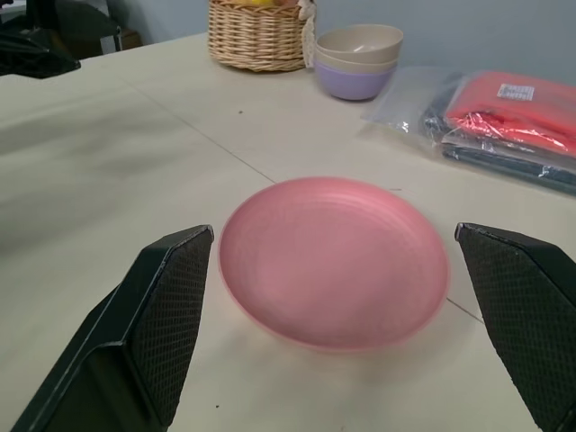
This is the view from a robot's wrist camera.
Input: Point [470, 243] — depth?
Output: Around 9.6 centimeters.
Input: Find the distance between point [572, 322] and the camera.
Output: About 6.2 centimeters from the camera.
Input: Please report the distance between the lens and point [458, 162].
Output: Around 42.9 centimeters.
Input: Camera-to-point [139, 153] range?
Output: Somewhere near 44.2 centimeters.
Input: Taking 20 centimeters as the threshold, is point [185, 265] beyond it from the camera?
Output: no
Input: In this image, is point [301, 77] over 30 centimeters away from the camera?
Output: yes
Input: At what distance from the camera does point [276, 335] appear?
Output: Roughly 23.9 centimeters from the viewpoint.
